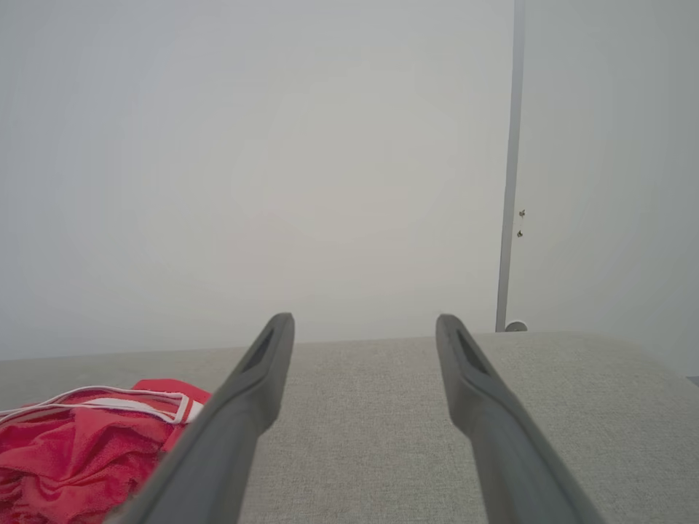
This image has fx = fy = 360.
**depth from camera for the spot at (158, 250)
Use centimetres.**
60.3 cm

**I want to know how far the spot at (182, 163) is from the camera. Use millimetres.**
563 mm

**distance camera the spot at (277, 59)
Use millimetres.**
522 mm

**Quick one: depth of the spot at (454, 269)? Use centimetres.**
61.0 cm

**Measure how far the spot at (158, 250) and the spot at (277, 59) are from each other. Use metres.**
0.357 m

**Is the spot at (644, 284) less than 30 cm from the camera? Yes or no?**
no

